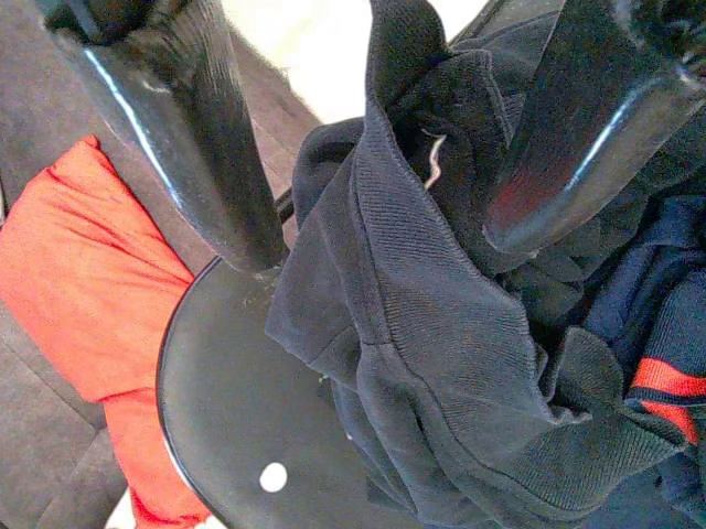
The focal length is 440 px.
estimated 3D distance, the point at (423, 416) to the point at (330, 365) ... 1.9 inches
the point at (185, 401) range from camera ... 12.2 inches
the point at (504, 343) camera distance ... 5.7 inches
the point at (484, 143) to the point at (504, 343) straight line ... 2.6 inches
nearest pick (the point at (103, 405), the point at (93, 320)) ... the point at (93, 320)
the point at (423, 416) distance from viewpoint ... 7.4 inches
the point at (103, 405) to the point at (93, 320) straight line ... 8.0 inches
